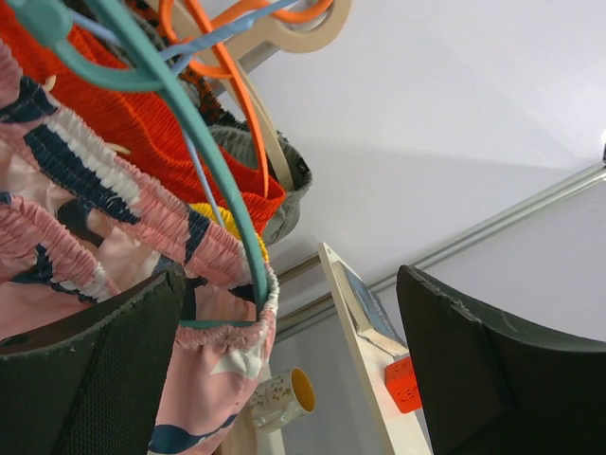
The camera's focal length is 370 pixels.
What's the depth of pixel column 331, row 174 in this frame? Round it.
25 in
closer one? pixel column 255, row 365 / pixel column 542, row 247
pixel column 255, row 365
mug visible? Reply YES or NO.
YES
